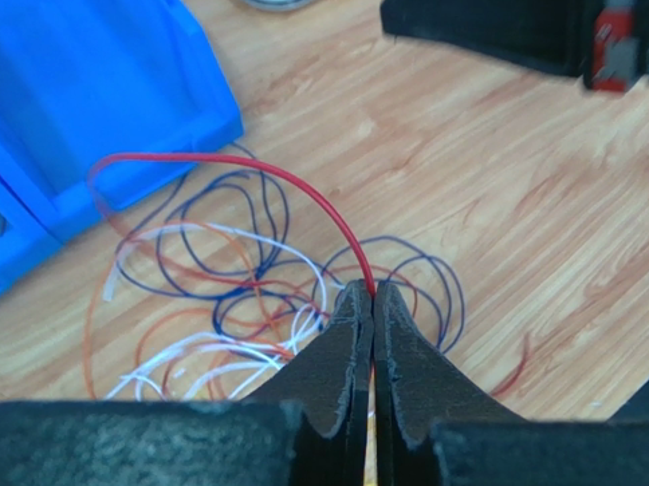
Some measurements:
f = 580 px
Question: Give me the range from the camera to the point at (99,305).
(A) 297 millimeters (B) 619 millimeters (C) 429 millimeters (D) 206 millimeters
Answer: C

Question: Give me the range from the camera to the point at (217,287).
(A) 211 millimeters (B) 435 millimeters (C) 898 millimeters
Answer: B

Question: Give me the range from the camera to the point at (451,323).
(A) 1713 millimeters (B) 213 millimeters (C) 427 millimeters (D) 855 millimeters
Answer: C

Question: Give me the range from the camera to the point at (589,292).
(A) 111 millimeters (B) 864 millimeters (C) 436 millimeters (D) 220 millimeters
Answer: C

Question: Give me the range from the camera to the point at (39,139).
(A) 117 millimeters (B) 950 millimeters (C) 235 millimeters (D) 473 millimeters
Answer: D

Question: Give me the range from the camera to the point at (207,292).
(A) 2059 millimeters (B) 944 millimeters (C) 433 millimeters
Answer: C

